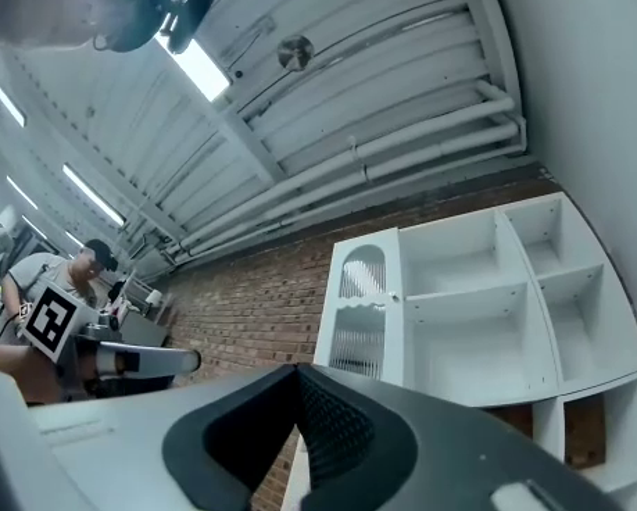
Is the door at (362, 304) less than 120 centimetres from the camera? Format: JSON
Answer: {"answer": true}
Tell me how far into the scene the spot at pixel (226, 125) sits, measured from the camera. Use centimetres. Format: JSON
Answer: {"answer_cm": 133}
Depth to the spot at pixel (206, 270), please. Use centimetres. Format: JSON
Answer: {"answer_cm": 245}
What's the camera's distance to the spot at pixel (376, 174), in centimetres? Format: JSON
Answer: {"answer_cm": 129}
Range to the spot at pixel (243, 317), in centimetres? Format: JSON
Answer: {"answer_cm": 150}
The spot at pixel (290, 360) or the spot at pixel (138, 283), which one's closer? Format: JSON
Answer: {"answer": "spot at pixel (290, 360)"}
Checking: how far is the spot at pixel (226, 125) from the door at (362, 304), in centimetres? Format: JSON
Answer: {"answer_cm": 152}
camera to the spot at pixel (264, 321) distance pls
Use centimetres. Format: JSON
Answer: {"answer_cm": 136}
